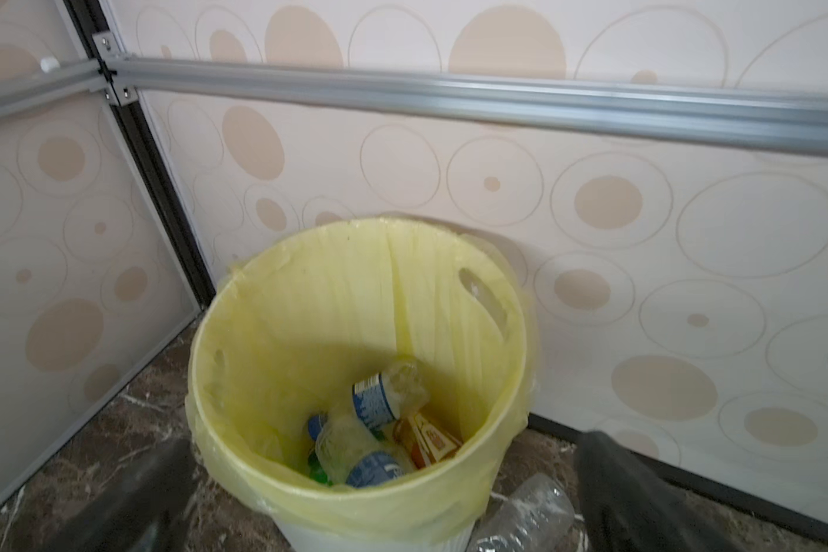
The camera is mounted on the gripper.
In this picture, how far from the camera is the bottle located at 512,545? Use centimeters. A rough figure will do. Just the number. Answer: 41
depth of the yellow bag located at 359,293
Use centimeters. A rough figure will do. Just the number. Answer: 47
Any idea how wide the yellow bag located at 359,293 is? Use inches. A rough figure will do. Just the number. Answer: 10
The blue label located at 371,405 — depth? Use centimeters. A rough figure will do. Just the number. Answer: 48
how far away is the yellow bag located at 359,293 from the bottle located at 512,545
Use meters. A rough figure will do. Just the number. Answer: 0.29
